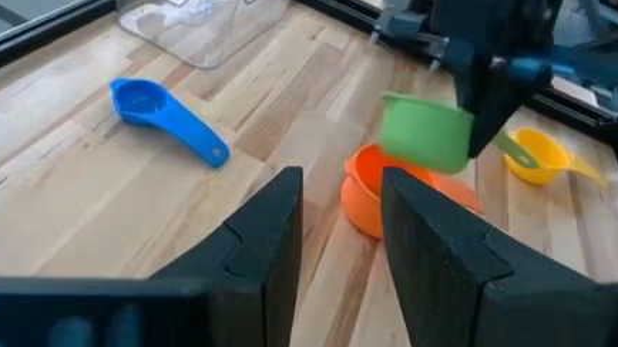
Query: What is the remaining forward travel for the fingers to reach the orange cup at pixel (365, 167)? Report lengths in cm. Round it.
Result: 30 cm
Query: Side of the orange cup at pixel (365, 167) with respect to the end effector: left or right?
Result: right
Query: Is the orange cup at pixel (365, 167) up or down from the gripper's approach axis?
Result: down
